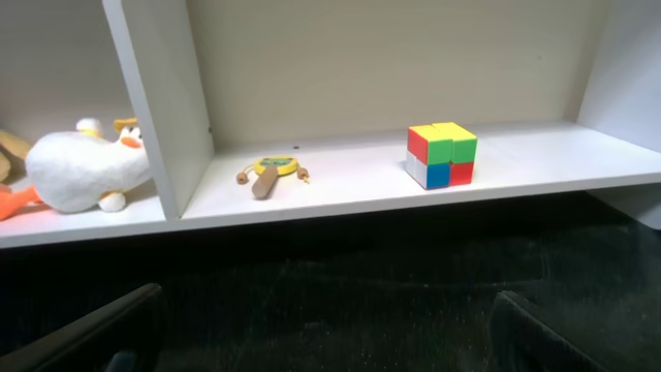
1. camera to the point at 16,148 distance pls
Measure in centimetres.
Approx. 39.2 centimetres
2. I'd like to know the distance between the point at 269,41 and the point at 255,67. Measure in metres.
Approx. 0.037 metres
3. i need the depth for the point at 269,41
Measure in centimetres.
Approx. 42.8 centimetres
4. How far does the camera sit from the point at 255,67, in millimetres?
Approx. 439 millimetres
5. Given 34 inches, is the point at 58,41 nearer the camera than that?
Yes
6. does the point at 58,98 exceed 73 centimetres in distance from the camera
No
